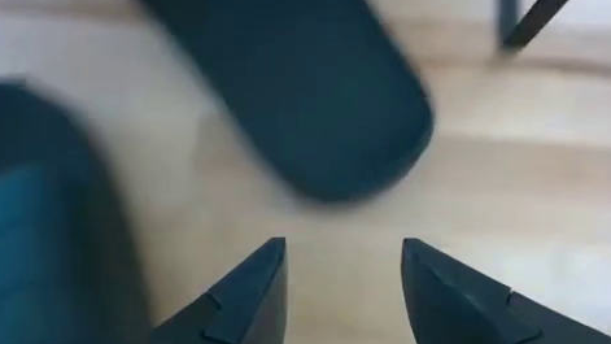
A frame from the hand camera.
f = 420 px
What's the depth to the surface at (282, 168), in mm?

The depth is 189 mm.

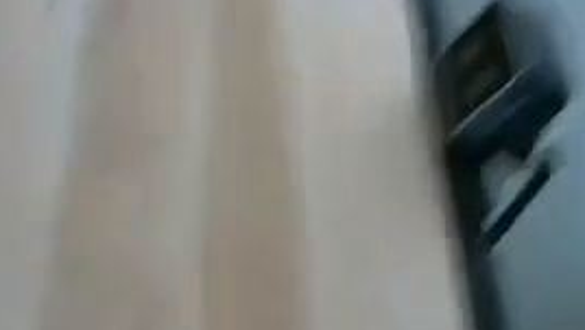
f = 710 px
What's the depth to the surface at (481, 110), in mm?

The depth is 261 mm.

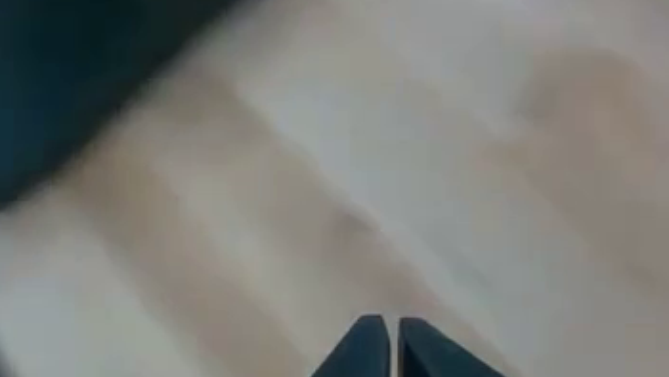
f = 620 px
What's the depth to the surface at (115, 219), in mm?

The depth is 229 mm.

